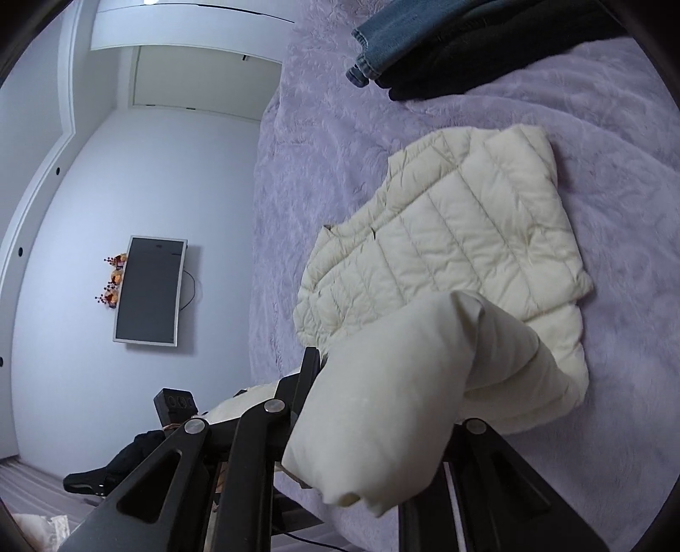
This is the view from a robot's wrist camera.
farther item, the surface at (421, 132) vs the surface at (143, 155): surface at (143, 155)
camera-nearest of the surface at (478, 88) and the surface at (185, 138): surface at (478, 88)
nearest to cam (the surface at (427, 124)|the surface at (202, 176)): surface at (427, 124)
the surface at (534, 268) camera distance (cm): 15.2
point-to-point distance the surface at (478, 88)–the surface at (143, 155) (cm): 201.8
